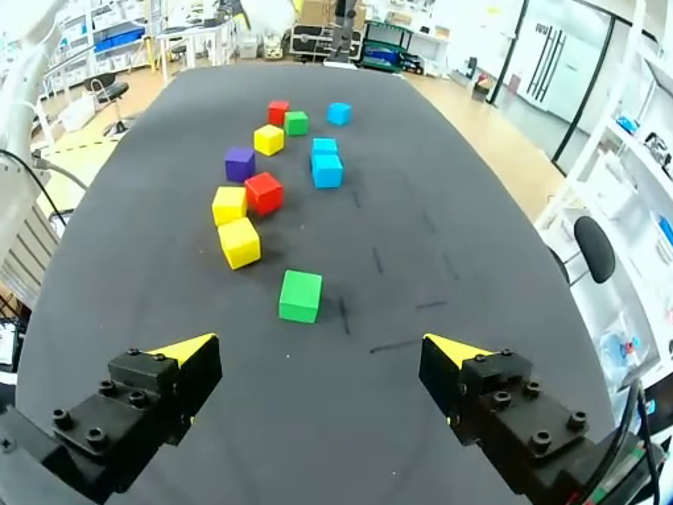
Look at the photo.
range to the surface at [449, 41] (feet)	10.6
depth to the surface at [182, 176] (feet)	1.0
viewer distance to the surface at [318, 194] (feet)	1.1
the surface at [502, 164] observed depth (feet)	7.0
